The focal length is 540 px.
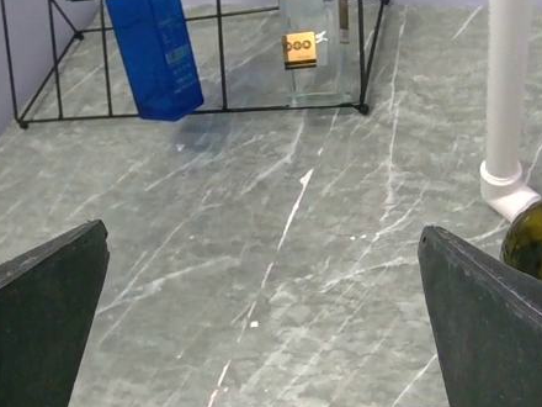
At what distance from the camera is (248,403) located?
45.8cm

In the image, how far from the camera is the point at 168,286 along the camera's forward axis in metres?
0.549

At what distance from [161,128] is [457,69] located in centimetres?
36.7

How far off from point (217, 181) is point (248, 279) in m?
0.133

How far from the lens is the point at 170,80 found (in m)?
0.584

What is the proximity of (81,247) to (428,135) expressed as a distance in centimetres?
47.4

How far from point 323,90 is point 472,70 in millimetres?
167

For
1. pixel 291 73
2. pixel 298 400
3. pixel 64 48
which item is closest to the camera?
pixel 298 400

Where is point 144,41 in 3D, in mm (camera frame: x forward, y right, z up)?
(561, -134, 173)

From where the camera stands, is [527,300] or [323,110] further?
[323,110]

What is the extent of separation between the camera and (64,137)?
0.742 metres

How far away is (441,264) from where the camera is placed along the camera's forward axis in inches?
5.04

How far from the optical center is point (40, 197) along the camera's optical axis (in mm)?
687

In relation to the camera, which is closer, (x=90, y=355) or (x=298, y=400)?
(x=298, y=400)

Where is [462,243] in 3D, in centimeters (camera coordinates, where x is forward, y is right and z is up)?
(12.4, 4.5, -0.9)

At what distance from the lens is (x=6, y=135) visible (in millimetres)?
788

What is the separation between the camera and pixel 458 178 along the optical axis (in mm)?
510

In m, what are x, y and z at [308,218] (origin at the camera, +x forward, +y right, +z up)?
(0.540, 0.038, -0.015)

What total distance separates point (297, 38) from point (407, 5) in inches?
7.99

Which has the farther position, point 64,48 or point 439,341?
point 64,48

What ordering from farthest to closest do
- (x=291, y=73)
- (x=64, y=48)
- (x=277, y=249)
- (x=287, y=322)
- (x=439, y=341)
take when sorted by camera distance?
(x=64, y=48), (x=291, y=73), (x=277, y=249), (x=287, y=322), (x=439, y=341)

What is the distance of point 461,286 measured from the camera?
4.52 inches

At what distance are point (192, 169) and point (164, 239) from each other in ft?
0.308
